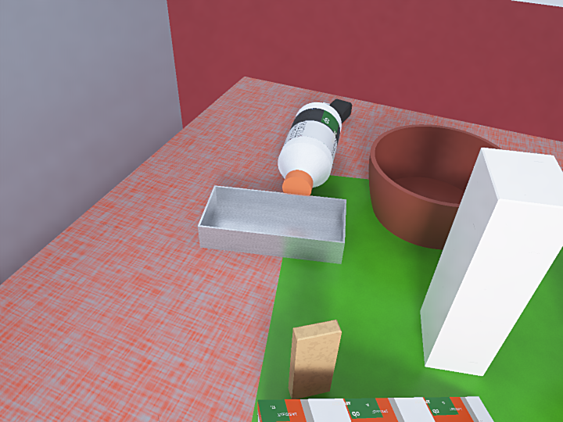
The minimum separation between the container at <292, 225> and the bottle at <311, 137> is 5 mm.
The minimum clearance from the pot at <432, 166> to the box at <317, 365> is 163 mm.
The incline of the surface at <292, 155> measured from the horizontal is 44°.
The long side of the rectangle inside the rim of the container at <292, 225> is 132 mm.
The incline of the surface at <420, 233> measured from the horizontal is 76°.
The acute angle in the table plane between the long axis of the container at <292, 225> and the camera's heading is 84°.
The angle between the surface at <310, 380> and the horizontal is 90°.
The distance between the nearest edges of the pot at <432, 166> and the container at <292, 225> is 28 mm.
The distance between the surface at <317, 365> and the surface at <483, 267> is 121 mm.
